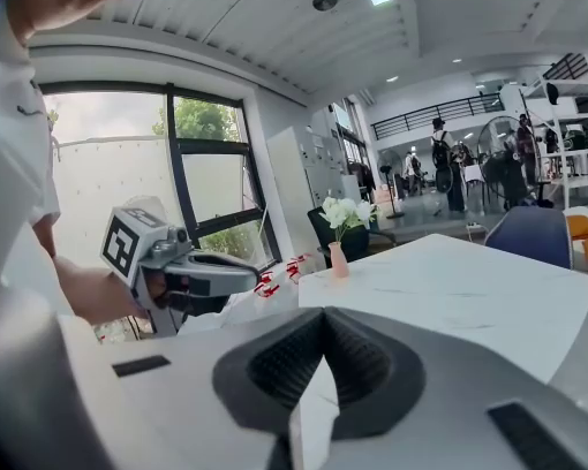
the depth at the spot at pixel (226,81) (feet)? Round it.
5ft
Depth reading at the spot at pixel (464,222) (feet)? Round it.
6ft
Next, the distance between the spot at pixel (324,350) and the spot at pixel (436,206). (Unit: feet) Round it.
14ft
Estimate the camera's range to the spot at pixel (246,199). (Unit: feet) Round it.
7ft
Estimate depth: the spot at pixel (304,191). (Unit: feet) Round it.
6ft
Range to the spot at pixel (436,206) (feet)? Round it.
10ft
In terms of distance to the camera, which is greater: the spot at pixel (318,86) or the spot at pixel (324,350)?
the spot at pixel (318,86)
